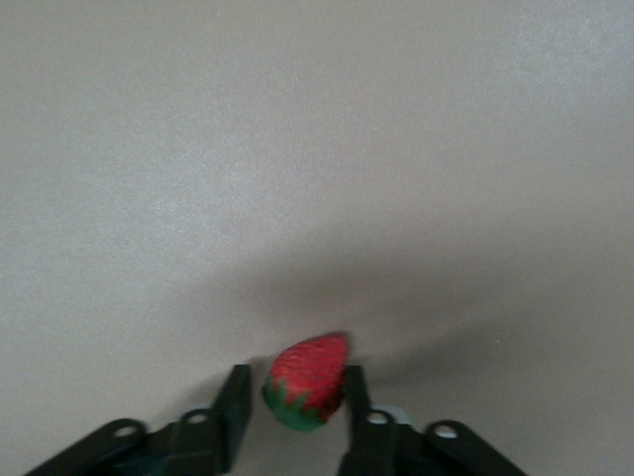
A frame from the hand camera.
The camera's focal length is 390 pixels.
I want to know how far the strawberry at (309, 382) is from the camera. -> About 141 mm.
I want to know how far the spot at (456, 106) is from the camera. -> About 172 mm.
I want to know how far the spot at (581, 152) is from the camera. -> About 176 mm.
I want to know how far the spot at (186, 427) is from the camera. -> About 112 mm.
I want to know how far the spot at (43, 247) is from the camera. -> About 160 mm.
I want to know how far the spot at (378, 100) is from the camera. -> About 169 mm.
